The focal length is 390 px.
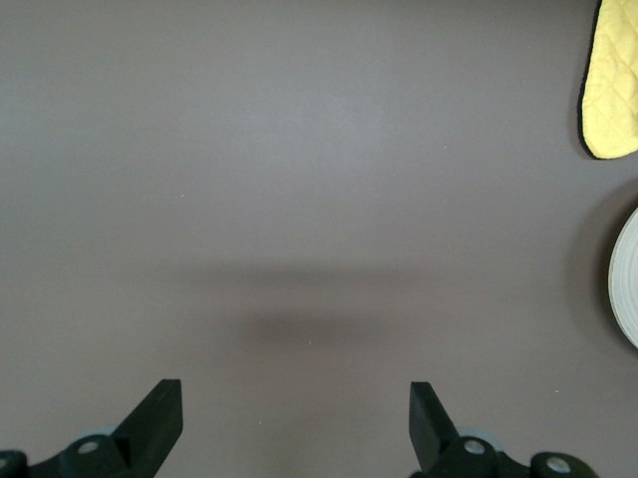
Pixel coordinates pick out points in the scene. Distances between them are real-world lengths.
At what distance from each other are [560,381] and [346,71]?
0.560 metres

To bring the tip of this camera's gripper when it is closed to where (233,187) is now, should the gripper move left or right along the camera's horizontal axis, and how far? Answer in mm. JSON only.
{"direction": "left", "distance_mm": 113}

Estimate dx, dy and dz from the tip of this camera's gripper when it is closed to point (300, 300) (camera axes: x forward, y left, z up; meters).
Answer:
(0.396, 0.021, -0.020)

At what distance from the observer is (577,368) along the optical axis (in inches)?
22.98

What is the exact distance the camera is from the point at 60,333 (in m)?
0.561

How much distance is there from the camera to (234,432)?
1.925ft

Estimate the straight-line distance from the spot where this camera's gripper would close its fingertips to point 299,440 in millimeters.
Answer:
491

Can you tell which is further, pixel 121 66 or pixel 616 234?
pixel 616 234

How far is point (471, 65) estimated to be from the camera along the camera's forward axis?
521 mm

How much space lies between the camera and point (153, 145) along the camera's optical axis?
1.733 feet

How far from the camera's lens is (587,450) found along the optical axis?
1.977 feet

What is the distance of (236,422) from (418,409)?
52.3 cm

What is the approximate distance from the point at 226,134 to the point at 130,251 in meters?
0.216

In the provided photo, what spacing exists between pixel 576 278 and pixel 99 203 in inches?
27.42

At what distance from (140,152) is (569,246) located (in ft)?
2.052

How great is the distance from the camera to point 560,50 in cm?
52.0

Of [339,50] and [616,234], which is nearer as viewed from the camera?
[339,50]

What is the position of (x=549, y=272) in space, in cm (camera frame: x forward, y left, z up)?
(56.2, -33.4, -4.3)

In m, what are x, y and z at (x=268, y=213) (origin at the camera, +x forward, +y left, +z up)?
(0.543, 0.075, 0.042)

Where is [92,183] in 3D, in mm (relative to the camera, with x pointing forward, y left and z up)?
(534, 320, 83)

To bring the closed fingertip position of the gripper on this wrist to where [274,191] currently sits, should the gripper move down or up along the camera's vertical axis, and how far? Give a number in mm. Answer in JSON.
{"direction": "up", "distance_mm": 134}

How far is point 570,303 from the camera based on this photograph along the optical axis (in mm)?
569

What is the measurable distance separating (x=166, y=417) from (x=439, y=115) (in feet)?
1.670

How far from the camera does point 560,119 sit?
53.3cm
